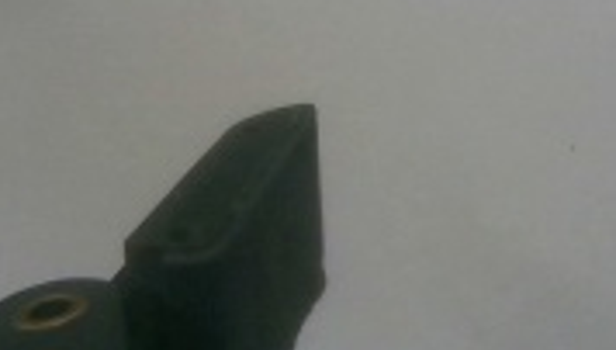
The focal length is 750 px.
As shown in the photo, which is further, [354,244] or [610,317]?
[354,244]

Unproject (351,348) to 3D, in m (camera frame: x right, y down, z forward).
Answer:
(0.012, 0.044, 0.200)

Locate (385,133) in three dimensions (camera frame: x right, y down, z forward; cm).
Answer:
(2.6, -1.3, 24.3)

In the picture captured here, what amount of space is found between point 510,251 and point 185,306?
0.148m

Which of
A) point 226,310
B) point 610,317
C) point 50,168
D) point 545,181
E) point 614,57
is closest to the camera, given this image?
point 226,310

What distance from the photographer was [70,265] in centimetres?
23.8

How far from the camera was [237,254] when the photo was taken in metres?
0.077

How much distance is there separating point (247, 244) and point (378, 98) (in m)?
0.180

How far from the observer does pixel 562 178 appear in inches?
8.50

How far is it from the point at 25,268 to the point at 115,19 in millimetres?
113

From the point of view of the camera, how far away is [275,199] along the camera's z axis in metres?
0.086

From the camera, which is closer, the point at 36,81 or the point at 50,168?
the point at 50,168

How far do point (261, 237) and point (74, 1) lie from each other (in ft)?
0.883

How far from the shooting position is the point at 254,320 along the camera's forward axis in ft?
0.268

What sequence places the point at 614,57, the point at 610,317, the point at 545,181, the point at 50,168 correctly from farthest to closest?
the point at 50,168 > the point at 614,57 > the point at 545,181 > the point at 610,317

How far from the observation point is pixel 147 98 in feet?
0.911

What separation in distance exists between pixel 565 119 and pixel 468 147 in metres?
0.033

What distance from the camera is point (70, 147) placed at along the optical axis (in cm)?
27.0

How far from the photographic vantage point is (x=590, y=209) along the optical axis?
0.679 ft

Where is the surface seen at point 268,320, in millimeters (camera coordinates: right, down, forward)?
(-4, 15, 85)

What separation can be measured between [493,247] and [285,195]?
132 mm

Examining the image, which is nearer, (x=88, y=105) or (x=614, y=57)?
(x=614, y=57)

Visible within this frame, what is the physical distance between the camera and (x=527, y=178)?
0.718 ft
